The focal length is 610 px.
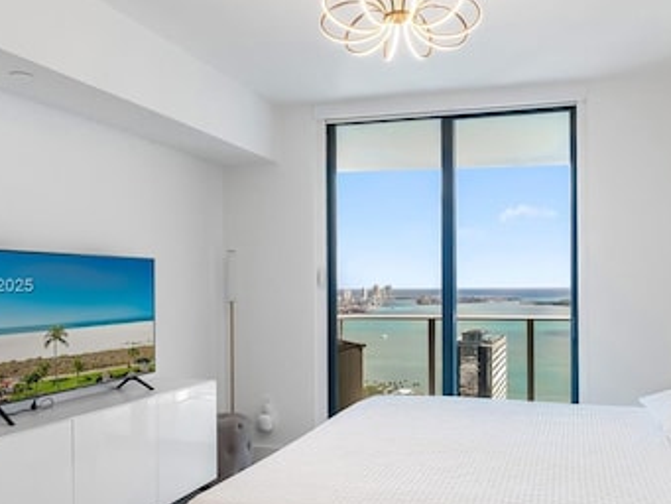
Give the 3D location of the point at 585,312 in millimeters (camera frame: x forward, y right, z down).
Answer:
(3838, 1644, 394)

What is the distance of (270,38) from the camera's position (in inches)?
133

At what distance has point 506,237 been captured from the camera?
420 centimetres

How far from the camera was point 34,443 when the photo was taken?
104 inches

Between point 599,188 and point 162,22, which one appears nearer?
point 162,22

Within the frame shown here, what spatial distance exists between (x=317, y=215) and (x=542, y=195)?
64.2 inches

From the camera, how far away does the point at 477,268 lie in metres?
4.27

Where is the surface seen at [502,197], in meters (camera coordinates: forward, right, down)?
(4.23, 1.19, -0.38)

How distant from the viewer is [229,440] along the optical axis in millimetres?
4203

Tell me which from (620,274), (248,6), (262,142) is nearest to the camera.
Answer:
(248,6)

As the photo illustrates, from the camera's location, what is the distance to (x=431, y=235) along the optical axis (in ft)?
14.5

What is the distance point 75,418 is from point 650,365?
325 centimetres

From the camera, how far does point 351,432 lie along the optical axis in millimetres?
2597

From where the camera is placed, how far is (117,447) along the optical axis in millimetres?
3082

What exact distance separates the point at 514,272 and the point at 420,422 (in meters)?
1.78

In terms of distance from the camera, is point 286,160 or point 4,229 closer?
point 4,229

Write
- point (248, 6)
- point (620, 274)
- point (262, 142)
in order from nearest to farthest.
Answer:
point (248, 6) → point (620, 274) → point (262, 142)

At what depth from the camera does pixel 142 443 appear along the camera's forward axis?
325 centimetres

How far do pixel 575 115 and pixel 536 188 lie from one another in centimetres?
54

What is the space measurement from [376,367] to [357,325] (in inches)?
13.8

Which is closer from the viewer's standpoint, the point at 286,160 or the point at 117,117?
the point at 117,117

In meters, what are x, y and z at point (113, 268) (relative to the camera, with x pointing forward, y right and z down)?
(3.51, -1.19, 0.10)

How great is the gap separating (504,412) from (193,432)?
6.01 feet
